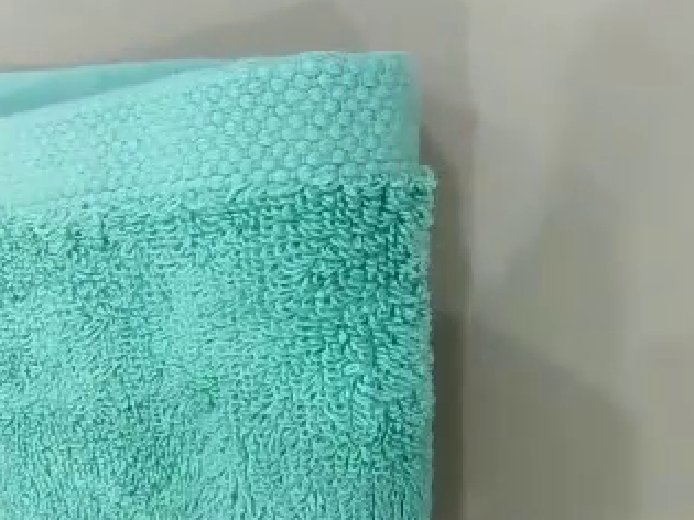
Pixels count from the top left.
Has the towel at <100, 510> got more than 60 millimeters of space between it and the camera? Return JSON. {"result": true}
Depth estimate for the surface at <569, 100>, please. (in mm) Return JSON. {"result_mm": 141}
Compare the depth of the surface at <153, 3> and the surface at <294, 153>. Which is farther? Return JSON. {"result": "surface at <153, 3>"}
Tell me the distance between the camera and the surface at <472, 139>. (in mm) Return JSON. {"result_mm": 146}
